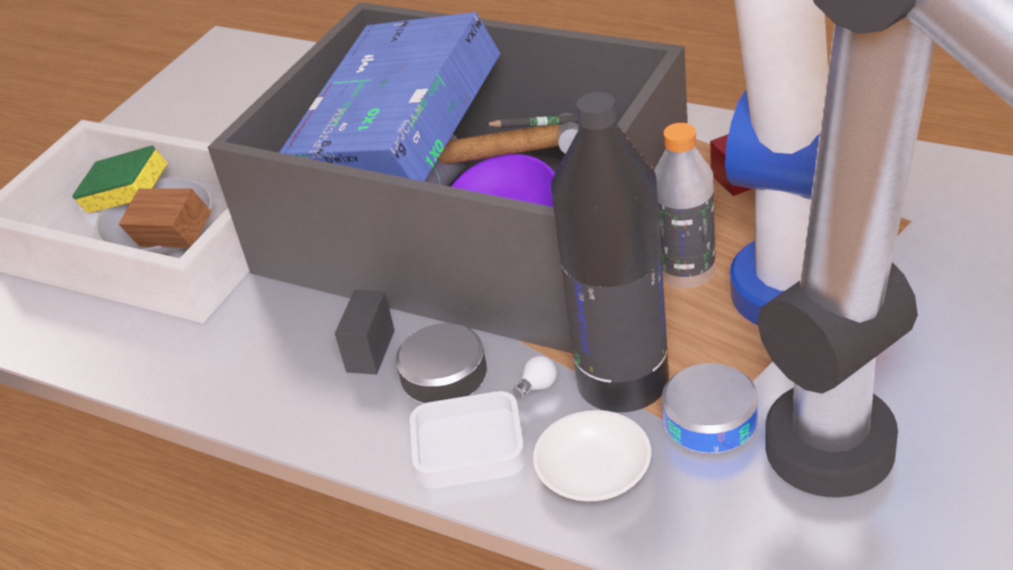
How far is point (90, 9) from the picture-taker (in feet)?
12.172

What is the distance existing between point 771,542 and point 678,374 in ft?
0.590

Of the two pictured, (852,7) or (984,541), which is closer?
(852,7)

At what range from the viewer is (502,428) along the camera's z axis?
1186mm

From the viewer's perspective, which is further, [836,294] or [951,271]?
[951,271]

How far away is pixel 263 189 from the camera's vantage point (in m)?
1.305

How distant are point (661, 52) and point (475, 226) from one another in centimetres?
29.8

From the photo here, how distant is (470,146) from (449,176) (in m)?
0.043

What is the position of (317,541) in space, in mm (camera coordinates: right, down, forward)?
(-313, 425, 2130)

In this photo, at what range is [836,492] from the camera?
1074mm

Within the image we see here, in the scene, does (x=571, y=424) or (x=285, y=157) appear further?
(x=285, y=157)

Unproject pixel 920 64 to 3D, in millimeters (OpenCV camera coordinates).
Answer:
(262, -140, 813)

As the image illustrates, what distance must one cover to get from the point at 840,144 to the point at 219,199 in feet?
2.833

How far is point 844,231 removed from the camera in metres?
0.913

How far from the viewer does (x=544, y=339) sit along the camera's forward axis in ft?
4.125

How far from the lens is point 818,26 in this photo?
1.012 meters

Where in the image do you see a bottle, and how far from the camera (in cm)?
(611, 262), 106.7 cm

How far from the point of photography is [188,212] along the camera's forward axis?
4.521ft
